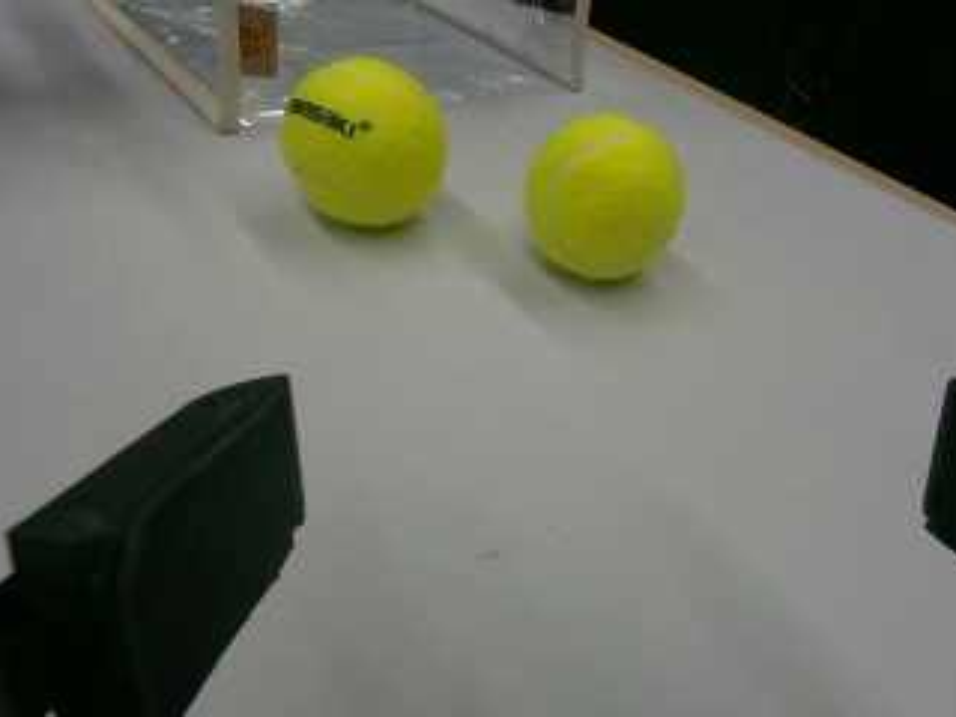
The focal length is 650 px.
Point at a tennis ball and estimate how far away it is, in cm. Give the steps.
Position in the image: (362, 123)
Opposite edges: (364, 58), (364, 225)
Size in the image = 225 - 58 = 167 px
True size ≈ 6.3 cm
Depth = focal length * true size / size in the image = 650 * 6.3 / 167 = 24.5 cm
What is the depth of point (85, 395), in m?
0.190
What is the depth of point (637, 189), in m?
0.243
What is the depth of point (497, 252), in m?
0.289
